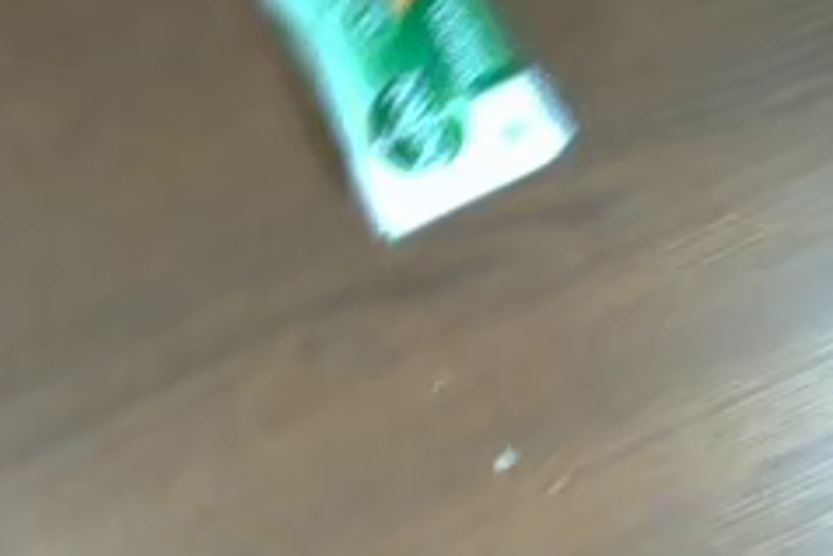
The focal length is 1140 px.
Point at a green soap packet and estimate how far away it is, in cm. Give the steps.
Location: (449, 120)
Edges: (314, 86), (491, 1)
Size in pixels = sqrt((491 - 314)^2 + (86 - 1)^2) = 196 px
Actual size: about 5.2 cm
Distance = focal length * actual size / size in pixels = 1140 * 5.2 / 196 = 30.2 cm
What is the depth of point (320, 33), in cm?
29.4
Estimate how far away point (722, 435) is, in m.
0.358
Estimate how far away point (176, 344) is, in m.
0.342
